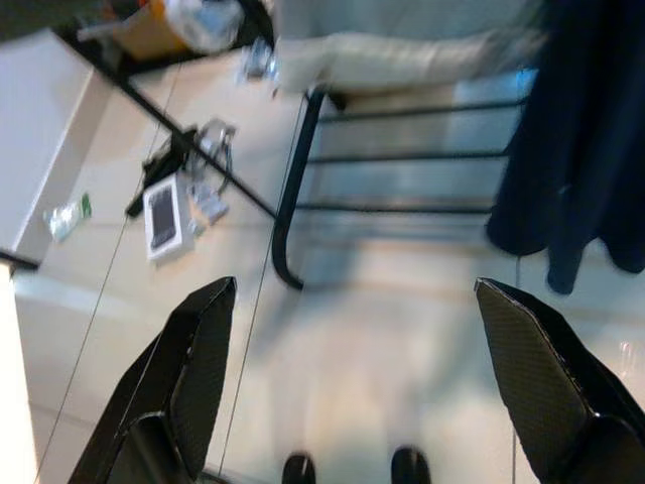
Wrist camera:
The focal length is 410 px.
Which is the closer of the two, the spot at (555, 446) or the spot at (430, 261)?
spot at (555, 446)
The spot at (155, 185) or the spot at (333, 195): which one is farther away from the camera?
spot at (155, 185)
I'd like the distance from the camera to the spot at (376, 256). I need it in cm. Number only.
84.6
Based on this photo, what's the distance between the spot at (555, 446) and the spot at (155, 185)? I need it in cm. Number only.
120.8
